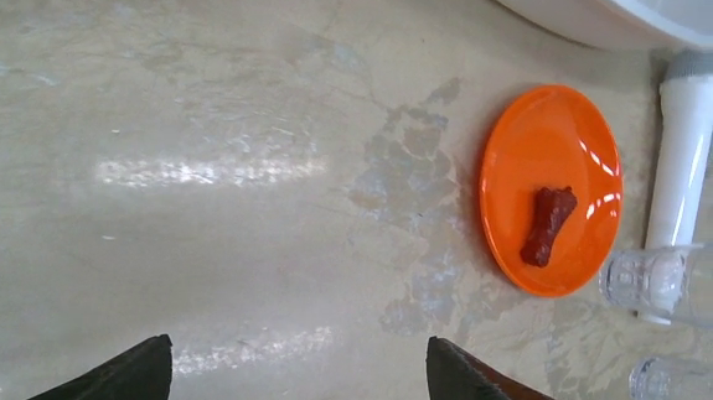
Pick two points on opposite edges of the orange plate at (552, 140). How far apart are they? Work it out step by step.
Real size ≈ 15.0 cm
Edge pixels: (551, 86), (551, 296)
Apparent size = 296 - 86 = 210 px
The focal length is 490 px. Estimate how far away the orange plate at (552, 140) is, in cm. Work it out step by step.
Depth = focal length × real size / apparent size = 490 × 15.0 / 210 = 35.0 cm
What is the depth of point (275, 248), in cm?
26.9
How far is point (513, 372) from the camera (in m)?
0.36
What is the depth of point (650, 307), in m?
0.38
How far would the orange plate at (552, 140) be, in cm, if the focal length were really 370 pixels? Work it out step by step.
Depth = focal length × real size / apparent size = 370 × 15.0 / 210 = 26.4 cm
